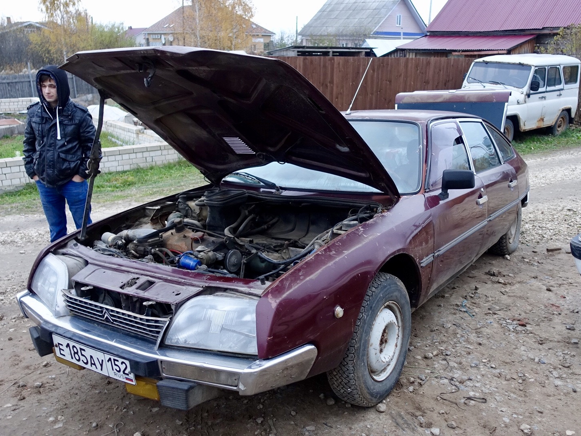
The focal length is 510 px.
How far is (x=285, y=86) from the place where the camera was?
2795mm

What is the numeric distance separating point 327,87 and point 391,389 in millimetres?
10336

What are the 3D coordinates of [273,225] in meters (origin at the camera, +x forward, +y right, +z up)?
(3.79, -0.12, -0.06)

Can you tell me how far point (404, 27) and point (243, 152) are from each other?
163 ft

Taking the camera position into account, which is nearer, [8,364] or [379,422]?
[379,422]

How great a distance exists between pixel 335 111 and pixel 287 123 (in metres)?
0.57

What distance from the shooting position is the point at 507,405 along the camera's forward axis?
2.87 metres

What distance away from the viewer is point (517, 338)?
11.8 feet

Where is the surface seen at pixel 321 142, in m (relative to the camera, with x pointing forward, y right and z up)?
(3.29, 0.20, 0.49)

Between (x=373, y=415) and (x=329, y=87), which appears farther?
(x=329, y=87)

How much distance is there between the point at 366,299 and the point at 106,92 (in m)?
2.07

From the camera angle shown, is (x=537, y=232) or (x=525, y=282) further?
(x=537, y=232)

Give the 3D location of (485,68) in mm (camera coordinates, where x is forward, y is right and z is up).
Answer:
(12232, 4760, 3664)

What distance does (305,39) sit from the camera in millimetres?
48922

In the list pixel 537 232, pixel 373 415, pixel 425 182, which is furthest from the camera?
pixel 537 232

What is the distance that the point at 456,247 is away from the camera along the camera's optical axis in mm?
3650

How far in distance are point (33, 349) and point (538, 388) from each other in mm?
3384

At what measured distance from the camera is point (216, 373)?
221cm

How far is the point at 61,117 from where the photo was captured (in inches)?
177

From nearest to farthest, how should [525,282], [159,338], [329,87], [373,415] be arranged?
[159,338] → [373,415] → [525,282] → [329,87]

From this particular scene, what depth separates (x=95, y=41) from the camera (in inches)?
1341

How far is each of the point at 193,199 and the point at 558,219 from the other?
4812mm

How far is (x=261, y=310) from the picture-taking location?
88.9 inches
